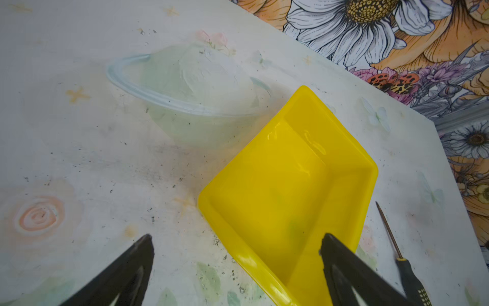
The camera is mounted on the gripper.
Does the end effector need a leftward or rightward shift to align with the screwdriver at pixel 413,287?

right

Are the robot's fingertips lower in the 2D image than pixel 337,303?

no

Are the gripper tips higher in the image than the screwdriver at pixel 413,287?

yes

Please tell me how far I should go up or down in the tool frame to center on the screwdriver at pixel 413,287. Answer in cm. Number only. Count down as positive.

24.8

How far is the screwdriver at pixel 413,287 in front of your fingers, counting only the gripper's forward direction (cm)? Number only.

10.1

